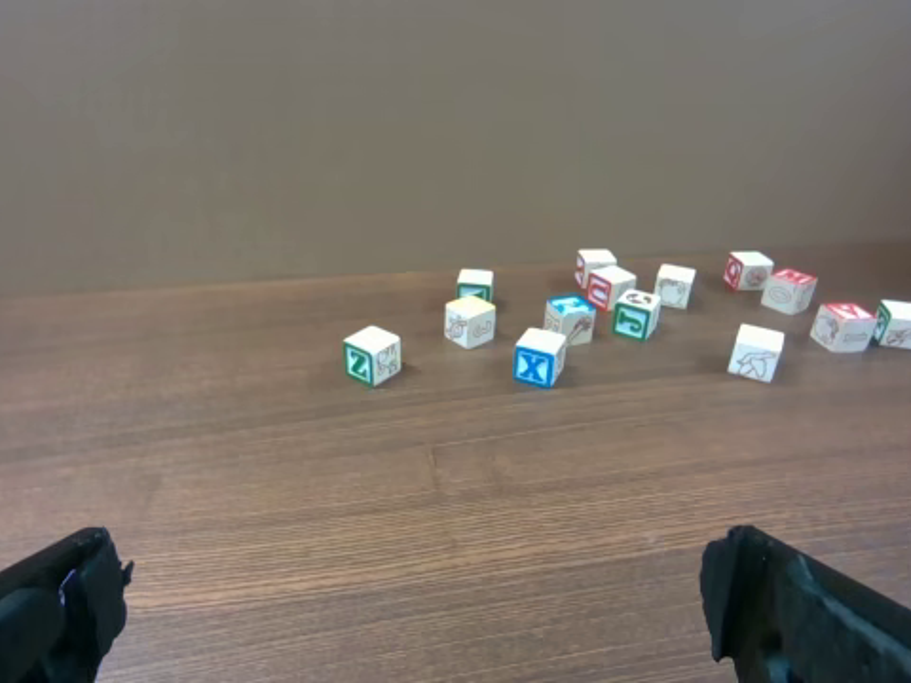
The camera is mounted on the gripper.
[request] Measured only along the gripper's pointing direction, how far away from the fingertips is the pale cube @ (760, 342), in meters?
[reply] 0.334 m ahead.
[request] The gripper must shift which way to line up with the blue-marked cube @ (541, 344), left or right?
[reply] I'd say right.
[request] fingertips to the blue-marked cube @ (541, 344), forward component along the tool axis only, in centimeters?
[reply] That'd be 33.0 cm.
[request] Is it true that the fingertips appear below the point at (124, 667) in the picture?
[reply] No.
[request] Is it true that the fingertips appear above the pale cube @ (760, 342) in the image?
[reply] No.
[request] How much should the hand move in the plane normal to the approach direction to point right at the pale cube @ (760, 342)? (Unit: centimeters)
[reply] The gripper should go 24.8 cm right and 12.6 cm down.
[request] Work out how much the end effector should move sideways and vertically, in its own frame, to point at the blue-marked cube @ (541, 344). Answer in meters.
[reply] It's 0.086 m right and 0.125 m down.
